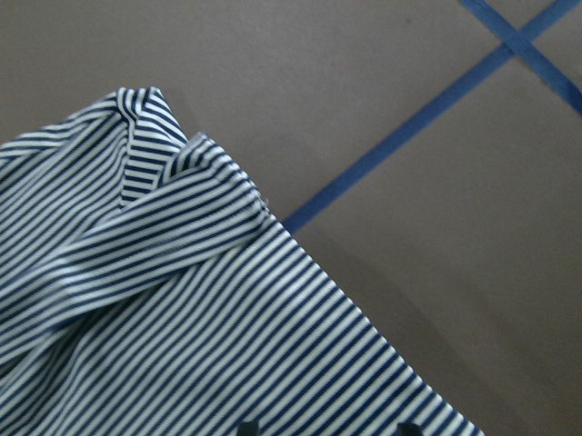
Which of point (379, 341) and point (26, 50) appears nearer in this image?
point (379, 341)

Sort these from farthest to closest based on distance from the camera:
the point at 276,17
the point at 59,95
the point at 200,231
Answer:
the point at 59,95 → the point at 276,17 → the point at 200,231

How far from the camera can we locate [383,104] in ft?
0.802

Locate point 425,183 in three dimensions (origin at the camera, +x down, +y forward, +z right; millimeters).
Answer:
(-18, 234, 74)

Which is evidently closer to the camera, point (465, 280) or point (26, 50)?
point (465, 280)

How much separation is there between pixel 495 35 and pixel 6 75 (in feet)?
1.062

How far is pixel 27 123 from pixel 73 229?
0.302 ft

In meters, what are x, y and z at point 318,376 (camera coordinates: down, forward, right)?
(0.081, 0.213, 0.013)

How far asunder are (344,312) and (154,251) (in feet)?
0.371

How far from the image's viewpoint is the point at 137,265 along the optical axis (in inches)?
9.58

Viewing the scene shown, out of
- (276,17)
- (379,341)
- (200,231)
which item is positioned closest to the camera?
(379,341)

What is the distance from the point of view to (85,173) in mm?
266

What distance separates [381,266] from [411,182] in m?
0.050

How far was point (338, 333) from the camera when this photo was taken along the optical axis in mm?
215

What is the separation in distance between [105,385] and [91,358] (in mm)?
18

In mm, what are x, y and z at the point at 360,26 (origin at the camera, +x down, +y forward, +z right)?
(-115, 254, 41)

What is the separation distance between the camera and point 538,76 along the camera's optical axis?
23.1cm

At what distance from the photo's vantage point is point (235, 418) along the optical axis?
21.9 cm

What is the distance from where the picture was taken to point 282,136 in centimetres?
25.3

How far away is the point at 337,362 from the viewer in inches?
8.37

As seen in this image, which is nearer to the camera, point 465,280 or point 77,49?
point 465,280

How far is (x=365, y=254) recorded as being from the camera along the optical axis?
0.769ft
